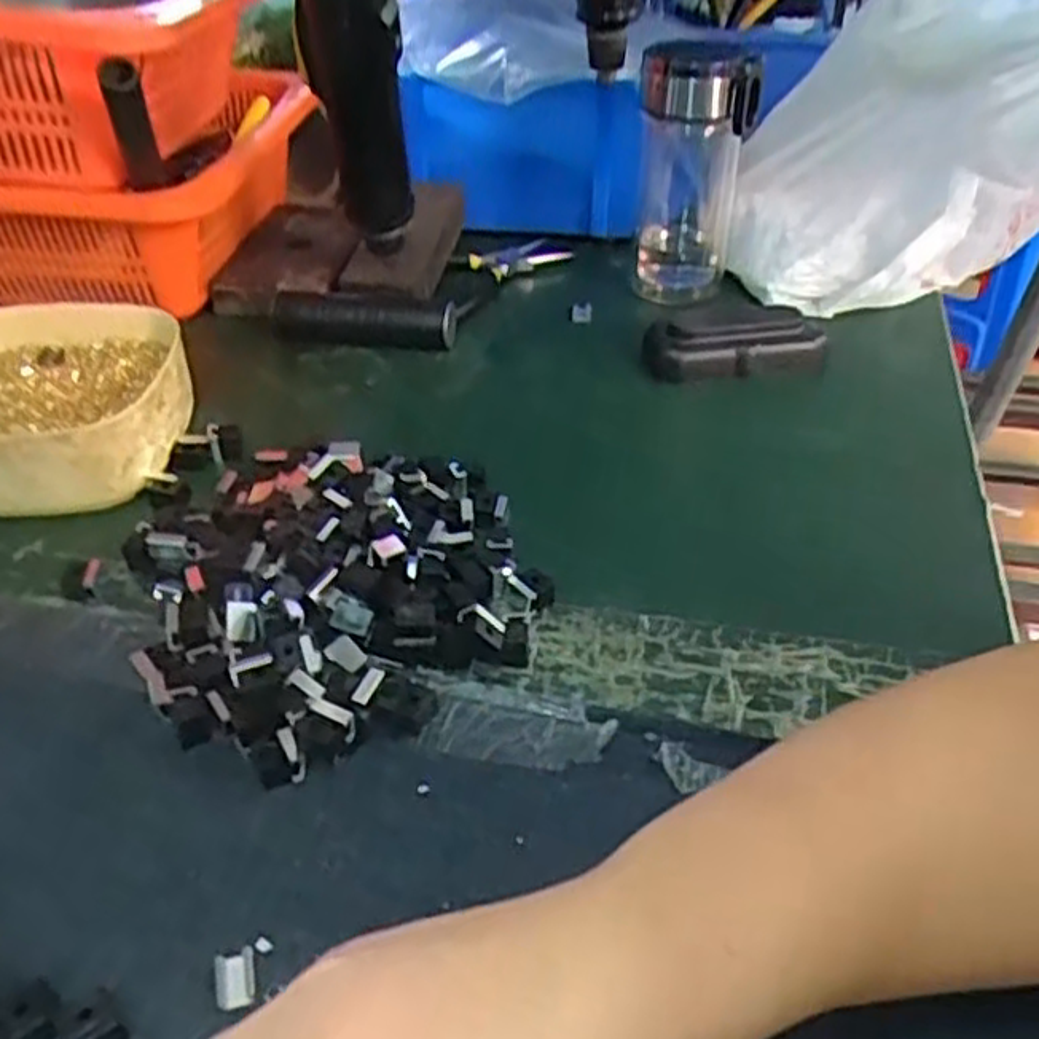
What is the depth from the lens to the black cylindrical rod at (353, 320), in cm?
63.7
